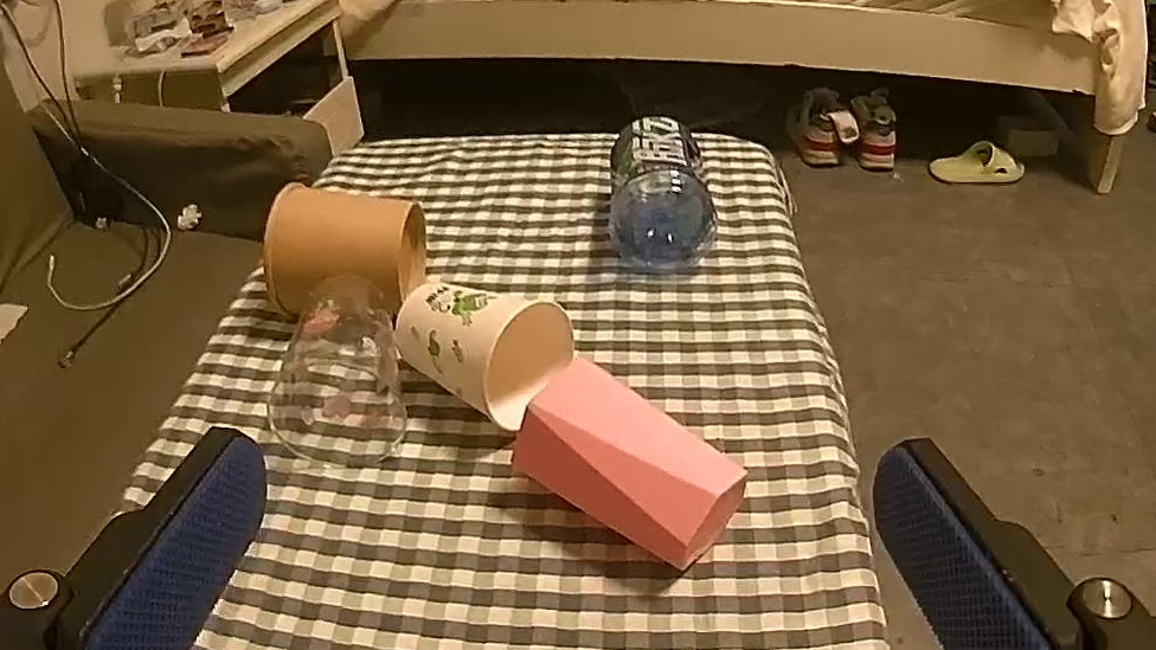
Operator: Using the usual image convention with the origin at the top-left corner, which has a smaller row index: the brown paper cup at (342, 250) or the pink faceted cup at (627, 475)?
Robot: The brown paper cup
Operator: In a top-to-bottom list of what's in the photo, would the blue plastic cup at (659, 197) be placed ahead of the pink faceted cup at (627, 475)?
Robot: Yes
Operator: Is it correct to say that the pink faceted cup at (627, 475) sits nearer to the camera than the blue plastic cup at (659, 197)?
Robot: Yes
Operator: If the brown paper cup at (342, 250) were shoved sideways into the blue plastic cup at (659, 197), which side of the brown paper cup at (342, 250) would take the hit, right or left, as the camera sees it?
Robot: Right
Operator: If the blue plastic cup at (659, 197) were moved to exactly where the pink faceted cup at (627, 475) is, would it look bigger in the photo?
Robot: Yes
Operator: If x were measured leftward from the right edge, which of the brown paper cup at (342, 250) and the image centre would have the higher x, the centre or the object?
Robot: The object
